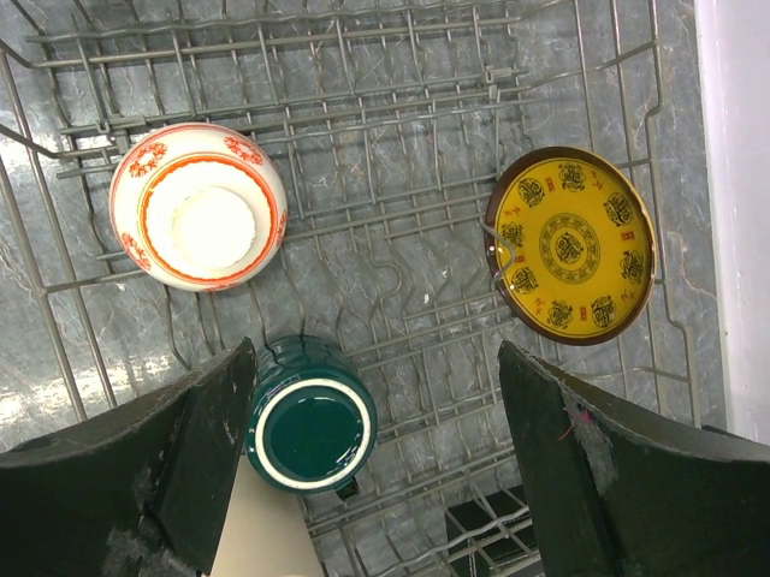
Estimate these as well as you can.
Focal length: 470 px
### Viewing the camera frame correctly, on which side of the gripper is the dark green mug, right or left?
Left

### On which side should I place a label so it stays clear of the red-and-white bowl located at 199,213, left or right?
Right

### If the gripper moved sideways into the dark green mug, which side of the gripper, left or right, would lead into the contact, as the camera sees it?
Left

